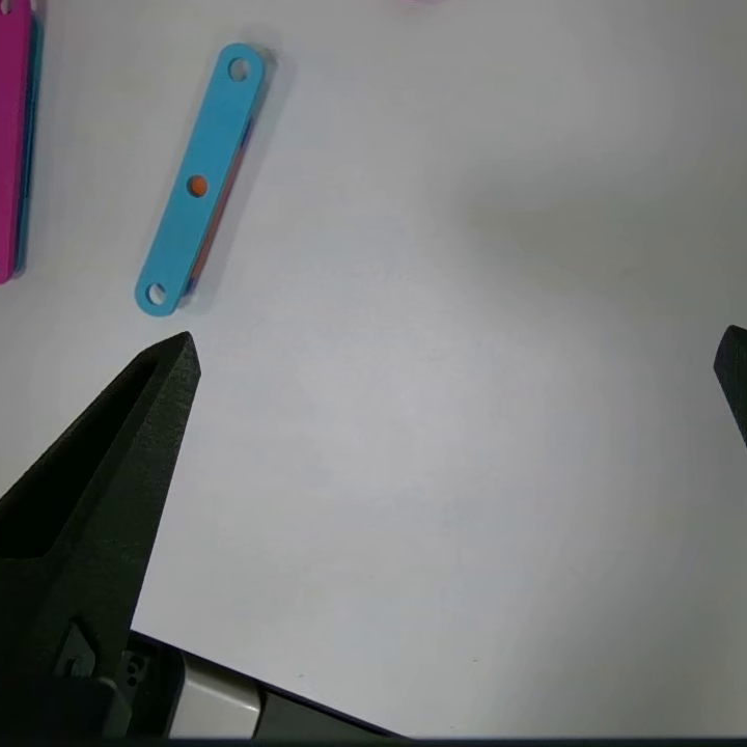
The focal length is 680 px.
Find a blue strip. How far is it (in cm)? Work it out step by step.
Position in the image: (222, 126)
Edges: (154, 314), (251, 47)
Apparent span = sqrt((251 - 154)^2 + (314 - 47)^2) = 284 px
True span ≈ 11.8 cm
Distance from the camera = focal length * true span / apparent span = 680 * 11.8 / 284 = 28.3 cm
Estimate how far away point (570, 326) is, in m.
0.28
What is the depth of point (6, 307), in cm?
32.4
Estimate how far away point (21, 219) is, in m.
0.31
